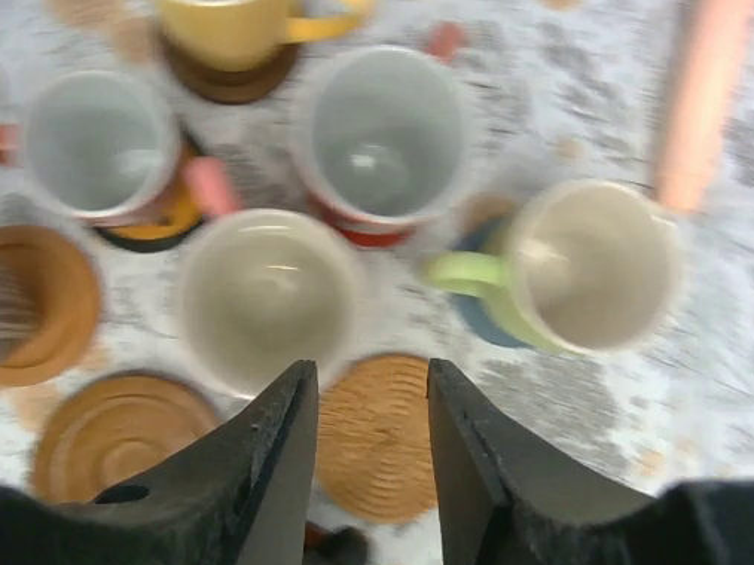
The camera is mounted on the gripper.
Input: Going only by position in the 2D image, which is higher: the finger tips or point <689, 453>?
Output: the finger tips
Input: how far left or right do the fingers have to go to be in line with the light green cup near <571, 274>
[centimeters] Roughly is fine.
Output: 12 cm to the right
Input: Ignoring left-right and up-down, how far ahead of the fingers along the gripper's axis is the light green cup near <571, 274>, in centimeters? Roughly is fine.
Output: ~18 cm
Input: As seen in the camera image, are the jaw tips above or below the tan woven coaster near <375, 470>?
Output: above
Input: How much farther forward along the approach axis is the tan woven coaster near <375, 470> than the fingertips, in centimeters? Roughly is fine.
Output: ~8 cm
